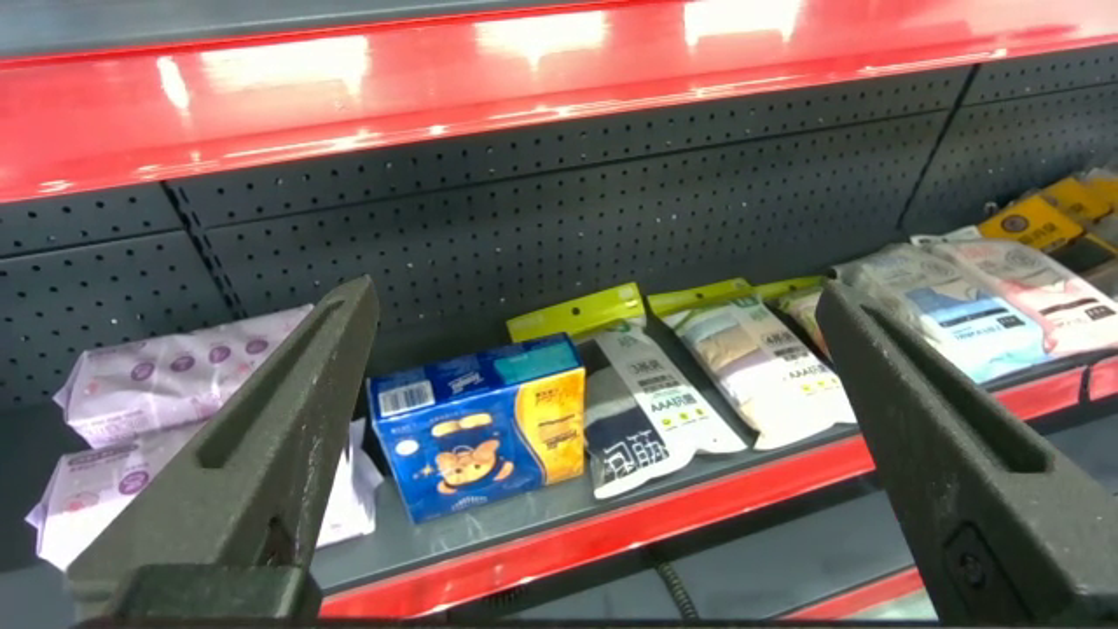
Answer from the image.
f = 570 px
Q: Looking at the blue-and-yellow carton, how wide is it?
A: About 6.2 in
